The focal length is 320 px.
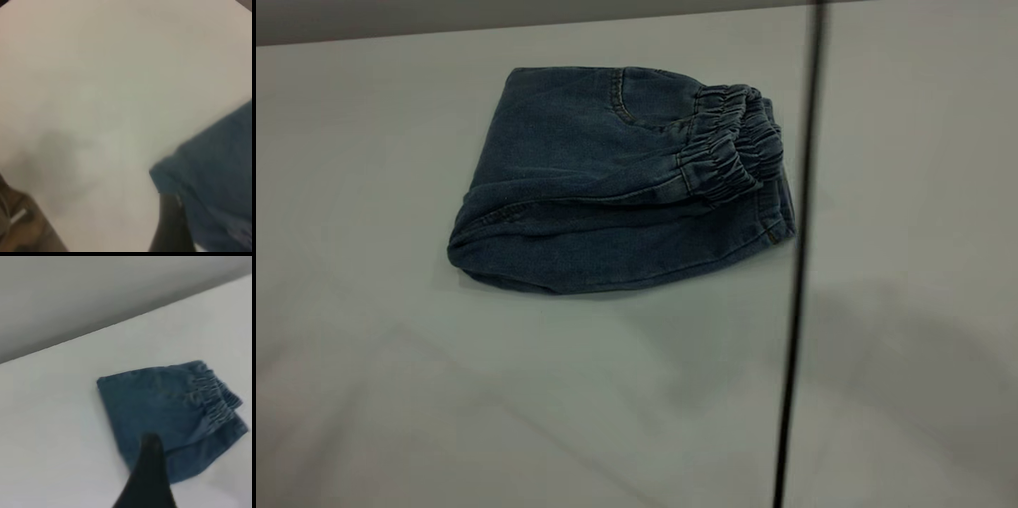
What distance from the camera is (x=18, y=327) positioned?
756mm

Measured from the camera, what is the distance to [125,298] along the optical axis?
86.2 centimetres

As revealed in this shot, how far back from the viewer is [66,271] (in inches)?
27.63

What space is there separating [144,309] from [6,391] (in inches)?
18.04

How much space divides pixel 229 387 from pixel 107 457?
32.2 cm

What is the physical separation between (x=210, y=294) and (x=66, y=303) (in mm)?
395

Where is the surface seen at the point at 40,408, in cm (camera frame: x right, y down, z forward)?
(-18.2, 5.6, 67.9)

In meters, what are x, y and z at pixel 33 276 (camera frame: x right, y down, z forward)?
(-0.192, -0.218, 0.668)

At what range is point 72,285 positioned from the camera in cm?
74.0

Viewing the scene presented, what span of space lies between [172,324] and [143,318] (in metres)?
0.075

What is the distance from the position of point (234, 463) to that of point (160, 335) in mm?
345

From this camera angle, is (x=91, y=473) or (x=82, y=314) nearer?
(x=91, y=473)

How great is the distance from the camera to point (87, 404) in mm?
692

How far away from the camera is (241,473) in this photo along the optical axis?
2.100ft

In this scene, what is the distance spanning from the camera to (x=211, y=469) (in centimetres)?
64.0

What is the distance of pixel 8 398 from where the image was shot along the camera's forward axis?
685 millimetres

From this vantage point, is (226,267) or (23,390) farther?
(226,267)

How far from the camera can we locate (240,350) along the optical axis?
79.4cm

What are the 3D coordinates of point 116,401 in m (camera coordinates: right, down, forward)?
(-0.020, 0.041, 0.665)

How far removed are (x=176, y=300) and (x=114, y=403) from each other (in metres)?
0.463
